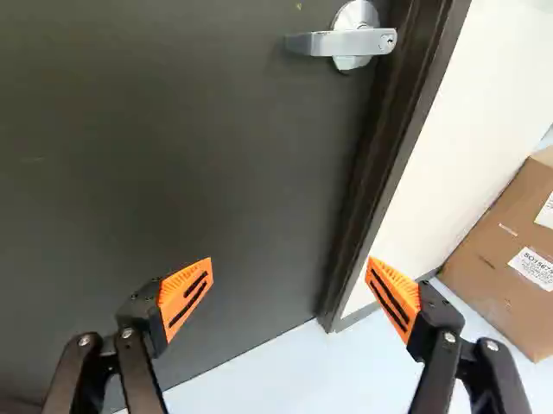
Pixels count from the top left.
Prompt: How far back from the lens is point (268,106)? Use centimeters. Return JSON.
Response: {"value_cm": 31.8}

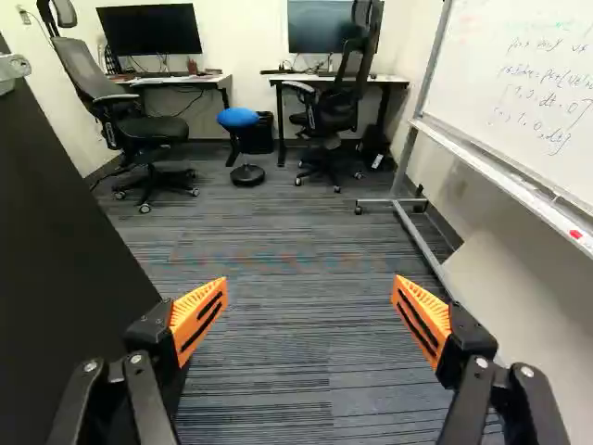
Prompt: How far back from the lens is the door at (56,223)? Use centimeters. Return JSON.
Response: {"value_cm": 37.1}

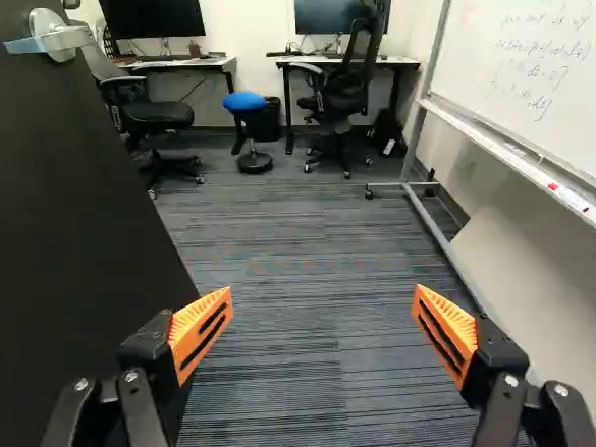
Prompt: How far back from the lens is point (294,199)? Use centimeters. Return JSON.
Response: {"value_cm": 186.3}

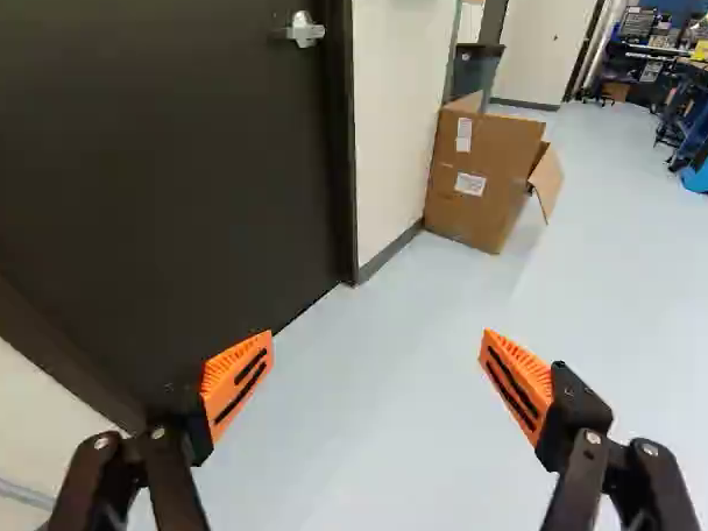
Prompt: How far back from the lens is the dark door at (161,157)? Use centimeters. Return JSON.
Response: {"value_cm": 69.6}

